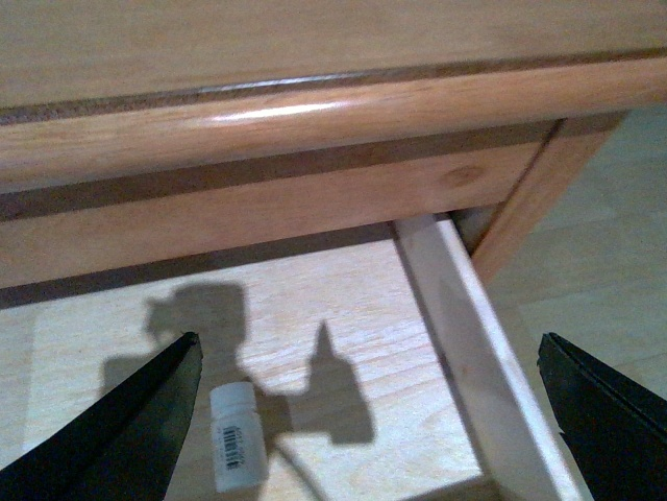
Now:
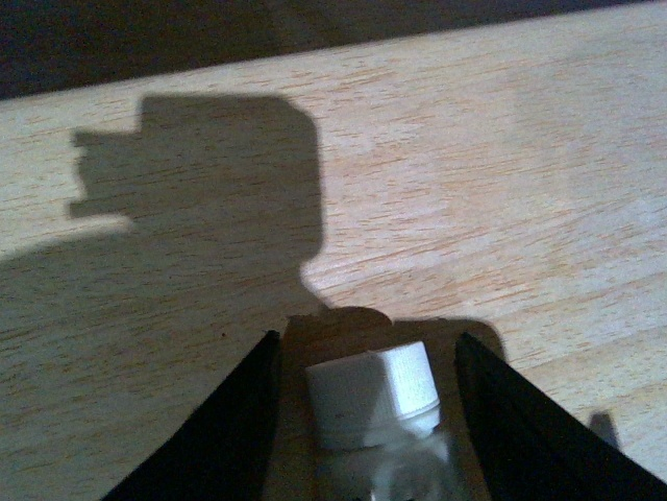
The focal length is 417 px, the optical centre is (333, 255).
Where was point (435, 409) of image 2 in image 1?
[252, 404]
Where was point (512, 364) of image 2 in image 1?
on the gripper
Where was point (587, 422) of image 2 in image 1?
on the gripper
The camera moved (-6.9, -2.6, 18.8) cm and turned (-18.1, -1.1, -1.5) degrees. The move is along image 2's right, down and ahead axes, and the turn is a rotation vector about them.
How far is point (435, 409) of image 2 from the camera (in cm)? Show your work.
In image 1: (252, 404)
Lens distortion: small
Without the rotation = (252, 404) rotated by (18.1, 1.1, 1.5) degrees = (263, 264)
Shift in x = 263 - 435 = -172 px
Pixels from centre = 263 - 333 = -70 px
Depth = (focal length · move right - pixels from centre · move ahead) / shift = (417 · (-6.9) - (-70) · 18.8) / (-172) = (-2877.3 - (-1316)) / (-172) = -1561.3 / (-172) = 9.1 cm
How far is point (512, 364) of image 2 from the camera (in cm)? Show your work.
In image 1: it moves with the camera, so can't triangulate
Depth ≈ 8.2 cm
